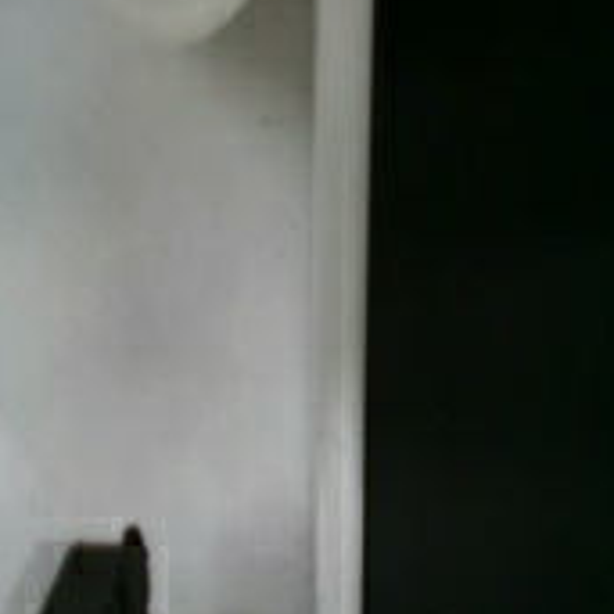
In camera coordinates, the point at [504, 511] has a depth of 116 millimetres.
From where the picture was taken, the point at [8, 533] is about 114 millimetres away.
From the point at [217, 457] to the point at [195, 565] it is 14 millimetres.
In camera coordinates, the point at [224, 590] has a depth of 118 millimetres.
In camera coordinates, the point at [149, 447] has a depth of 111 millimetres.
